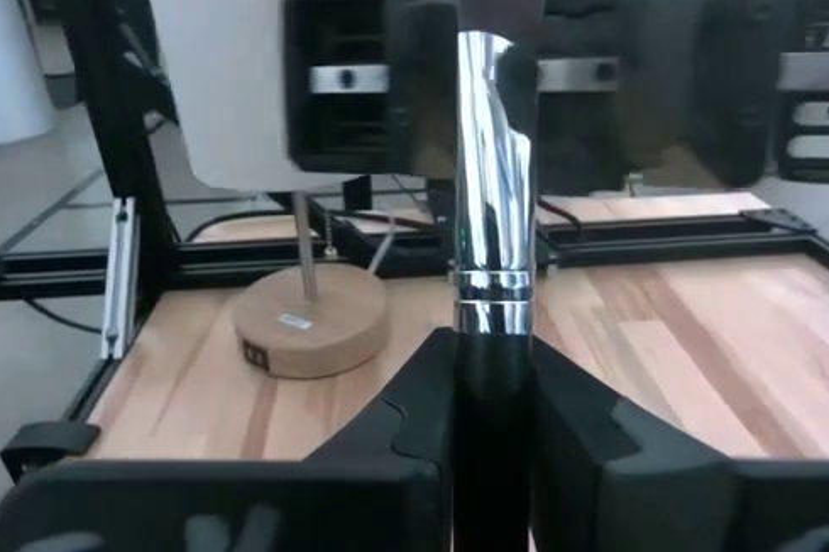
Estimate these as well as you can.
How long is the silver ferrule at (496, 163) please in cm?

4.5

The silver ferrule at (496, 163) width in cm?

1.2

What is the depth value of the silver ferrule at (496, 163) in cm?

8.3

